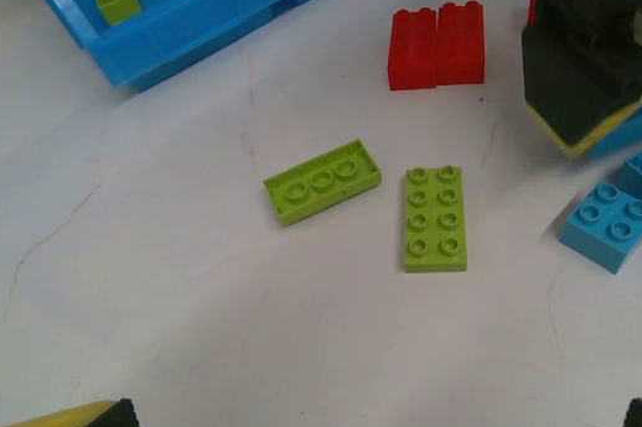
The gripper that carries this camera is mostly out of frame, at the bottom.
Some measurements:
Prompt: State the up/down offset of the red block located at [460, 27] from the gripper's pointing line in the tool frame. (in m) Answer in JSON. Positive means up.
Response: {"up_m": 0.061}

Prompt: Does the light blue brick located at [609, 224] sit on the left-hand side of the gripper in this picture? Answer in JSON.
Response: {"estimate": false}

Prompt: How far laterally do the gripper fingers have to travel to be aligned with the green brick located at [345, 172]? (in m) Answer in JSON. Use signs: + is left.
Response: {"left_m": 0.017}

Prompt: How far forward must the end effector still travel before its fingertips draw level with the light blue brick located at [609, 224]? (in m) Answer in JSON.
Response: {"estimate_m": 0.143}

